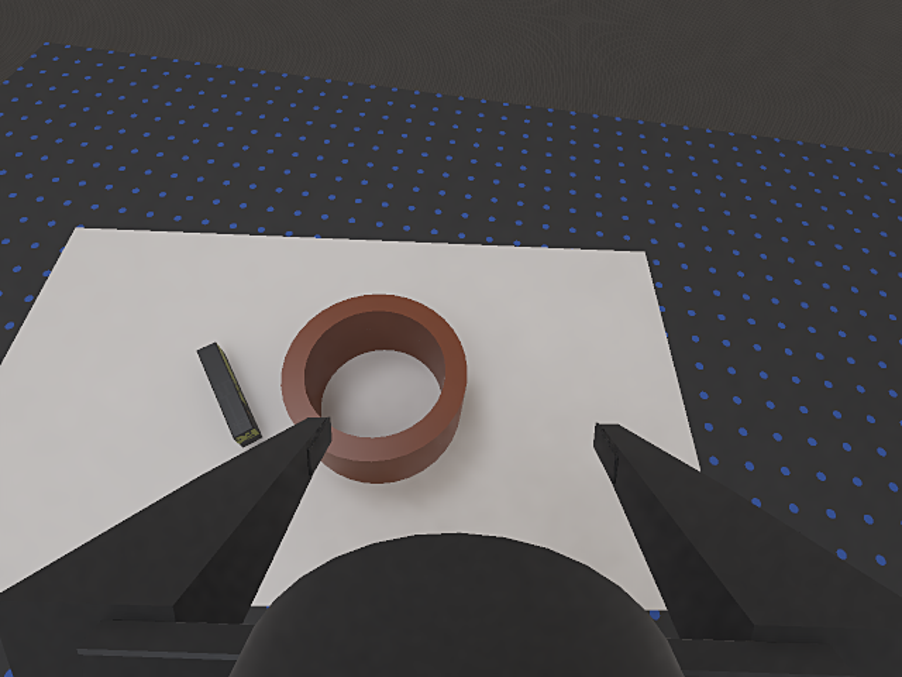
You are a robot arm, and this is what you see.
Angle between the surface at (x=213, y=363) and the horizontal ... 1°
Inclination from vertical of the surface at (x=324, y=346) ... 0°
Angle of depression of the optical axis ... 60°
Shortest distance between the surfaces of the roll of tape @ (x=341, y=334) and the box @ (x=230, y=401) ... 2.3 cm
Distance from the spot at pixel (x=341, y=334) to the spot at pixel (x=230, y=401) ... 7.4 cm
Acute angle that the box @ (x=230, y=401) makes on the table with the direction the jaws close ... 56°
